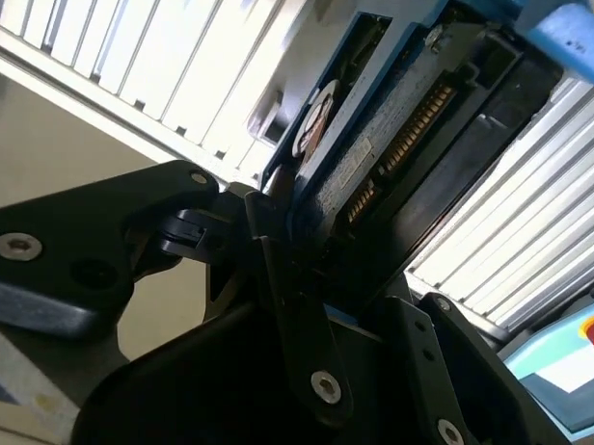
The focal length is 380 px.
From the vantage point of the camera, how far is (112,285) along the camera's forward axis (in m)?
0.07

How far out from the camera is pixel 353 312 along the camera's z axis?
116mm

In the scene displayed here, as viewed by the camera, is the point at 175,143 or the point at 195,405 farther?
the point at 175,143

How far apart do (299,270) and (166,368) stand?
0.04m

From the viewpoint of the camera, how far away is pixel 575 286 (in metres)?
0.42

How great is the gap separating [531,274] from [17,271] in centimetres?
47.4

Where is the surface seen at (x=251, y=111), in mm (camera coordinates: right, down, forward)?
(-40, -96, 330)

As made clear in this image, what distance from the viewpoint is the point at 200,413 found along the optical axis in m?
0.06

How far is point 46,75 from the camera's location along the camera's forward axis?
12.84 inches

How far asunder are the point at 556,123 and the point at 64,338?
39.3 cm

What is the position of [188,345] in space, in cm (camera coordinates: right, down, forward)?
(-2.0, 2.3, 7.0)

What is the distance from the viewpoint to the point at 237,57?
1.012 feet

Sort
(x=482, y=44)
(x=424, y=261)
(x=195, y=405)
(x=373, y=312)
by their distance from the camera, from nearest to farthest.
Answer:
(x=195, y=405)
(x=482, y=44)
(x=373, y=312)
(x=424, y=261)

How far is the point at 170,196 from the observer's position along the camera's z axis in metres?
0.10

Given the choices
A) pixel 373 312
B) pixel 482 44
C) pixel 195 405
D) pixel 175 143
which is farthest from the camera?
pixel 175 143

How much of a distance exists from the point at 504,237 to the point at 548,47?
1.184 feet

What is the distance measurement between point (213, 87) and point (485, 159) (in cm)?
27.5

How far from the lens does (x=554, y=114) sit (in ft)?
1.07

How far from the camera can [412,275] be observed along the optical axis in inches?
16.40

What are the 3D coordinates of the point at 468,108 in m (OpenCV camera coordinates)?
(0.041, -0.027, 0.091)

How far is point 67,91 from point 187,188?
305 millimetres

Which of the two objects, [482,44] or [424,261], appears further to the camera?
[424,261]
